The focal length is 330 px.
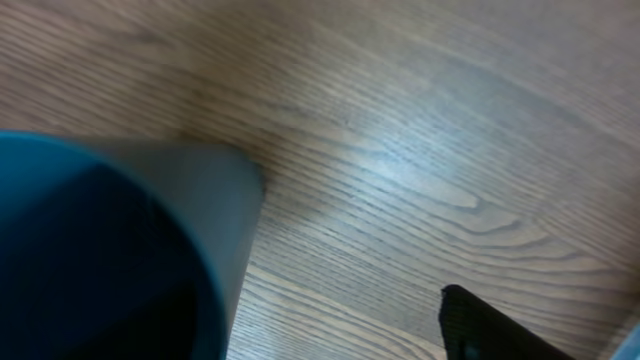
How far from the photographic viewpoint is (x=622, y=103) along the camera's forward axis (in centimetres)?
24.2

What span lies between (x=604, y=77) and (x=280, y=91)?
23.9 cm

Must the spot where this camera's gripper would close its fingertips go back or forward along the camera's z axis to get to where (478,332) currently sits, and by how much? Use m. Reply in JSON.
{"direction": "back", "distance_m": 0.022}

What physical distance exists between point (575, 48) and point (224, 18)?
0.250 m

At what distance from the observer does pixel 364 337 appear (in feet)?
0.860

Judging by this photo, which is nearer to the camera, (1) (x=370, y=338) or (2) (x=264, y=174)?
(2) (x=264, y=174)

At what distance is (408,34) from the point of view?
225 millimetres

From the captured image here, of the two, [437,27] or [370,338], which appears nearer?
[437,27]

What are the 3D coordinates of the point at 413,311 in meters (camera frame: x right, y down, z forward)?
(0.074, 0.105, 0.260)

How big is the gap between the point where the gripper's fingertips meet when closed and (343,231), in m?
0.152

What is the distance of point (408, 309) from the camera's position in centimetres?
26.0

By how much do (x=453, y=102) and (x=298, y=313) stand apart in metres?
0.198

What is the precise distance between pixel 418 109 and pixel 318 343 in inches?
7.80

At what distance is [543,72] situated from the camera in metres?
0.235

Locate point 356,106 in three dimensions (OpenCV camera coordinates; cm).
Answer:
(2.5, -5.3, 23.1)

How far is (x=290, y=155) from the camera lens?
0.769ft

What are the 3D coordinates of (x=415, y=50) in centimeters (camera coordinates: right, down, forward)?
(6.6, -9.2, 22.7)

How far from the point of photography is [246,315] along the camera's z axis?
254 millimetres

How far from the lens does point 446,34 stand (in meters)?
0.226

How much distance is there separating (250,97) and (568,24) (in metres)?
0.232

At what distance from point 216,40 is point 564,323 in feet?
1.159

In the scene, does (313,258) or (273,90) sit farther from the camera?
(313,258)

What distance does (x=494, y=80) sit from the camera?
233 millimetres

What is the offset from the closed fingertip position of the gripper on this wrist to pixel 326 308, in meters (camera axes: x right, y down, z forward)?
(0.005, 0.067, 0.161)

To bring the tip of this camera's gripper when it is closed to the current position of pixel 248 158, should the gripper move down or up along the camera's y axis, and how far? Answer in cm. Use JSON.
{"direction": "up", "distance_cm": 5.0}
